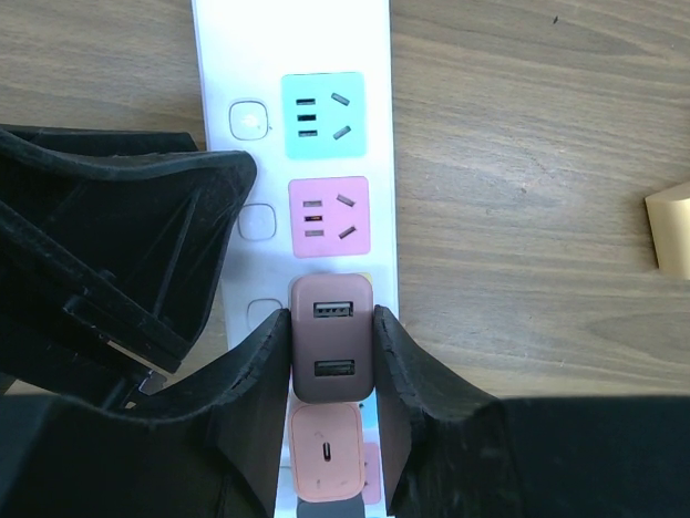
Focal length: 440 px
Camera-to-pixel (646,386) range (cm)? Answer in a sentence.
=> The estimated depth of pixel (646,386) from the camera is 24.9 centimetres.
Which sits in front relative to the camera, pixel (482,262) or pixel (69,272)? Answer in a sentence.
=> The nearer to the camera, of pixel (482,262) and pixel (69,272), is pixel (69,272).
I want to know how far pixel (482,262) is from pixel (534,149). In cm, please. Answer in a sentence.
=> Taking depth into account, pixel (482,262) and pixel (534,149) are 6.3 centimetres apart.
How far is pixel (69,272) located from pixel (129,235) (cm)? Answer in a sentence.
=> Measured point to point, pixel (69,272) and pixel (129,235) are 2.8 centimetres apart.
